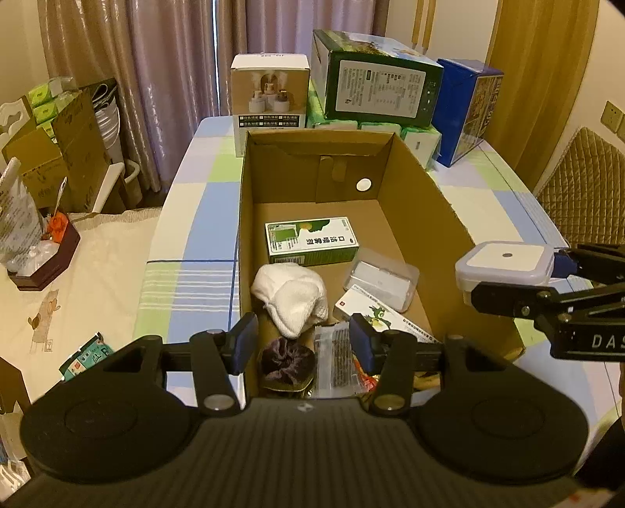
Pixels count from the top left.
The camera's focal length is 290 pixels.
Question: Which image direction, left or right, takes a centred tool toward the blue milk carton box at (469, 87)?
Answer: Right

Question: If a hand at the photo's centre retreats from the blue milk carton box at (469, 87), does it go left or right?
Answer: Left

